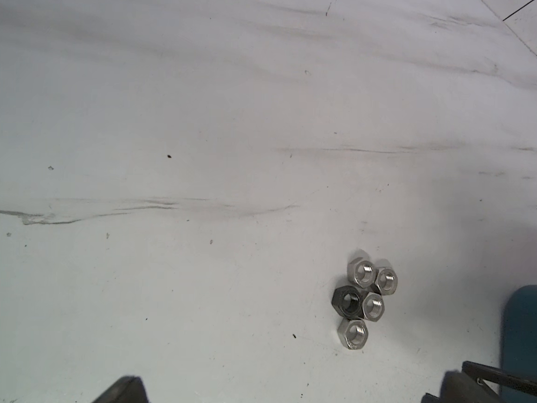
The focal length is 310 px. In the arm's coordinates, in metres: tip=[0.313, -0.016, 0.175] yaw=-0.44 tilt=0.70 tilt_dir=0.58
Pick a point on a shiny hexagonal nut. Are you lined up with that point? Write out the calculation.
Shiny hexagonal nut: pixel (353, 329)
Going straight down, the gripper lands at: (198, 303)
Gap right in the picture ≈ 0.137 m
Gap up in the picture ≈ -0.031 m
Picture right, in the arm's axes = (cos(yaw), sin(yaw)) = (cos(-0.44), sin(-0.44)) = (0.905, -0.426)
Picture up, in the arm's axes = (-sin(yaw), cos(yaw)) = (0.426, 0.905)
Move = gap right × picture right + gap up × picture up = 0.137 × (0.905, -0.426) + (-0.031) × (0.426, 0.905) = (0.111, -0.086) m
Goal = tip + move = (0.313, -0.016) + (0.111, -0.086) = (0.424, -0.102) m
Distance to move = √(0.111² + (-0.086)²) = 0.140 m
Lined up (within 0.02 m)? 0.140 ≥ 0.02, so no
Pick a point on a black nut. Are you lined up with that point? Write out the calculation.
Black nut: pixel (347, 300)
Going straight down, the gripper lands at: (198, 303)
Gap right in the picture ≈ 0.132 m
Gap up in the picture ≈ -0.006 m
Picture right, in the arm's axes = (cos(yaw), sin(yaw)) = (cos(-0.44), sin(-0.44)) = (0.905, -0.426)
Picture up, in the arm's axes = (-sin(yaw), cos(yaw)) = (0.426, 0.905)
Move = gap right × picture right + gap up × picture up = 0.132 × (0.905, -0.426) + (-0.006) × (0.426, 0.905) = (0.117, -0.062) m
Goal = tip + move = (0.313, -0.016) + (0.117, -0.062) = (0.430, -0.078) m
Distance to move = √(0.117² + (-0.062)²) = 0.132 m
Lined up (within 0.02 m)? 0.132 ≥ 0.02, so no
